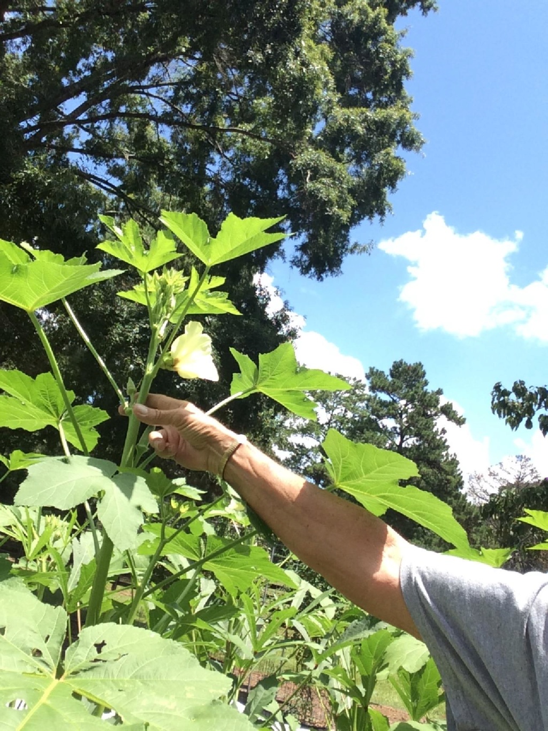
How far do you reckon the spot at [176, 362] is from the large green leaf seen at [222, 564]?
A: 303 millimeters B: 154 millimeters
A
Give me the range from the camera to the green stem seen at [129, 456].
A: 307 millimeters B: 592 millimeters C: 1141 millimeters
C
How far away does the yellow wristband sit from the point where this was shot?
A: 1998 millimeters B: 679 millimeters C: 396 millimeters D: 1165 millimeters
D
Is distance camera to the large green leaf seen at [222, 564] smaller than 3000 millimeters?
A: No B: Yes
B
